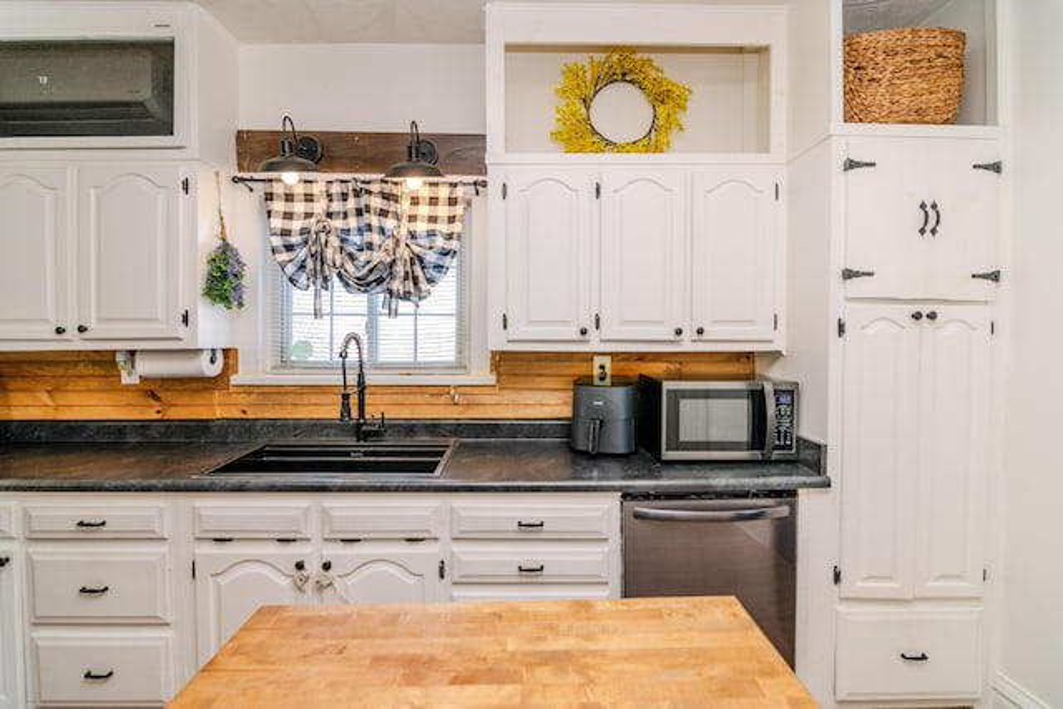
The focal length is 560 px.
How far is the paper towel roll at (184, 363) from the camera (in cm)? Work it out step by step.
Edge pixels: (134, 365), (224, 363)
True size ~ 37.5 cm
Apparent size = sqrt((224 - 134)**2 + (365 - 363)**2) = 90 px
Depth = focal length * true size / apparent size = 560 * 37.5 / 90 = 233.3 cm
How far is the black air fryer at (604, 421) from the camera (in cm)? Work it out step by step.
Edge pixels: (590, 378), (590, 454)
True size ~ 30.2 cm
Apparent size = 454 - 378 = 76 px
Depth = focal length * true size / apparent size = 560 * 30.2 / 76 = 222.5 cm
